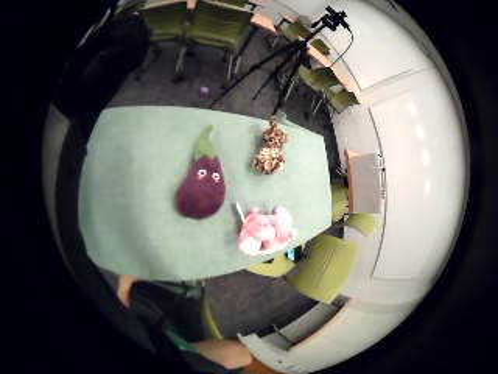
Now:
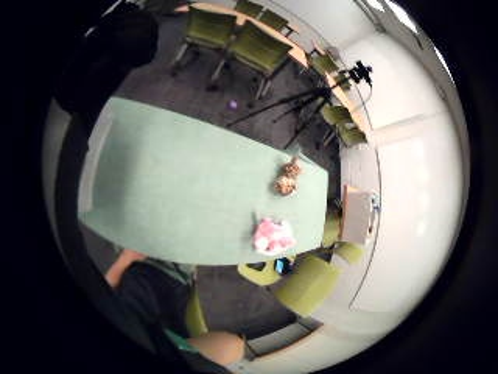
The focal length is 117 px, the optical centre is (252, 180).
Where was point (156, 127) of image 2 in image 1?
[102, 133]
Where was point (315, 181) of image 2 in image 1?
[308, 147]
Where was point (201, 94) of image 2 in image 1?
[169, 88]
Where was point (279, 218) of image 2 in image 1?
[270, 206]
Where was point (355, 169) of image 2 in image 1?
[351, 134]
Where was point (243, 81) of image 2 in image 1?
[211, 65]
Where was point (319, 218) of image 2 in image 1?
[323, 195]
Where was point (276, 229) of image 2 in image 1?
[265, 224]
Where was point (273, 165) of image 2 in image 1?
[249, 138]
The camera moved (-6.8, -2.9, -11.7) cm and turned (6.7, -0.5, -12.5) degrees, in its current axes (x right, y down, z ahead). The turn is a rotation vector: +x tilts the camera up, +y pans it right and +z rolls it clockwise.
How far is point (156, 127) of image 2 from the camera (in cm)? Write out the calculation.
Same point in image 1: (102, 133)
Lens distortion: too large to triangulate
Depth by eye ≈ 27.1 cm
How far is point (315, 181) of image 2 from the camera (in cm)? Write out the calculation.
Same point in image 1: (308, 147)
Lens distortion: small
Corrected for the turn = (308, 147) rotated by (-6.7, 0.5, 12.5) degrees = (312, 174)
Disparity in y = 174 − 181 = -7 px, too small to triangulate
Depth by eye ≈ 60.1 cm
